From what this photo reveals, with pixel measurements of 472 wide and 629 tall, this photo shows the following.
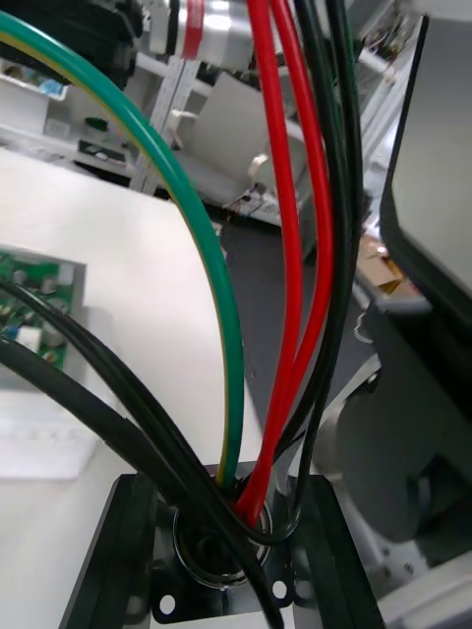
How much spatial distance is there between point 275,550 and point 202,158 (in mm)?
2475

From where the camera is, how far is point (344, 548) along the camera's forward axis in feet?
0.25

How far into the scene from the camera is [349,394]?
34.7 cm

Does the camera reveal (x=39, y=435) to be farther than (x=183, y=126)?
No

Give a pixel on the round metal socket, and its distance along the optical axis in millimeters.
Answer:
(219,550), 88 millimeters

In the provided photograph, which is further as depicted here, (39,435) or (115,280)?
(115,280)

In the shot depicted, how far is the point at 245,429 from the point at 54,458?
0.25 meters

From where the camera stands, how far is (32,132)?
2.36 m

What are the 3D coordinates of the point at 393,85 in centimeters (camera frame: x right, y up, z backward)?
(113.0, 159.7, -267.7)

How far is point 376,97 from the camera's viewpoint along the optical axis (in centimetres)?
272.4

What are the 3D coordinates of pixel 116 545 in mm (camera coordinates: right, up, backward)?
(-23, -47, -77)

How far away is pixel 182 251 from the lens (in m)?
0.84

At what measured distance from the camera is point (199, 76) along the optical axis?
233.3 centimetres

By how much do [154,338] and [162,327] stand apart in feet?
0.11

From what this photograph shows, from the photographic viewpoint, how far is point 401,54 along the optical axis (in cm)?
257.7

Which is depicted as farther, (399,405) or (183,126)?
(183,126)

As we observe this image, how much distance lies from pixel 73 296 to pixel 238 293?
1.89 metres

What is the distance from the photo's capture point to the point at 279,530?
8.5 cm
